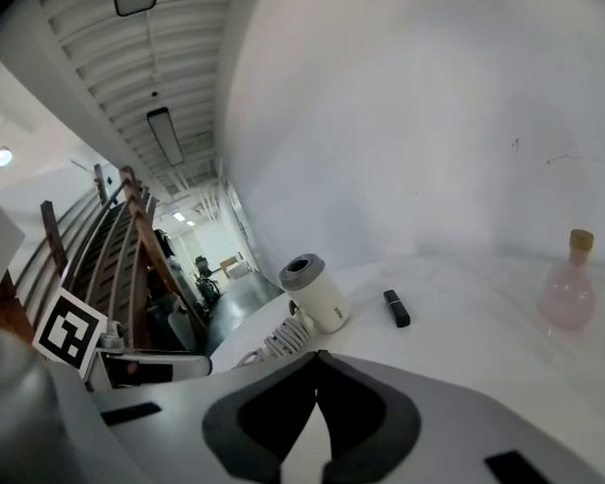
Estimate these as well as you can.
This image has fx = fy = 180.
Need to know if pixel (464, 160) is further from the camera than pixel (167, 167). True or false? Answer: false
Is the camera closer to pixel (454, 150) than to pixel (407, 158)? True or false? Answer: true
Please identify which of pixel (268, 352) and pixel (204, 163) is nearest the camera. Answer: pixel (268, 352)
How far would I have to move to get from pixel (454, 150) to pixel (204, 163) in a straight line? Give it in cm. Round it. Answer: 357 cm
